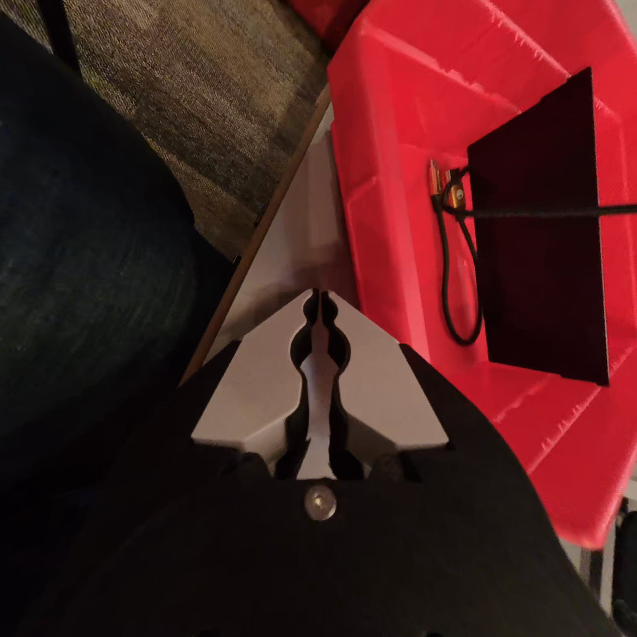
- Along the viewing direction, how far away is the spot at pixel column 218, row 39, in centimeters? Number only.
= 81.2
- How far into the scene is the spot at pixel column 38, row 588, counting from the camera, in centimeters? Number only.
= 12.8
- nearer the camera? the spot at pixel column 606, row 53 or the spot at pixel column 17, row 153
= spot at pixel column 17, row 153
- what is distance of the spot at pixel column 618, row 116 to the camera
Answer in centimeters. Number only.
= 22.6
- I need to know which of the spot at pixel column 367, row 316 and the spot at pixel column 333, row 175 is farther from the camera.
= spot at pixel column 333, row 175
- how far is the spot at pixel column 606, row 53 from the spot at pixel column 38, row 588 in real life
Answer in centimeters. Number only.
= 41.1
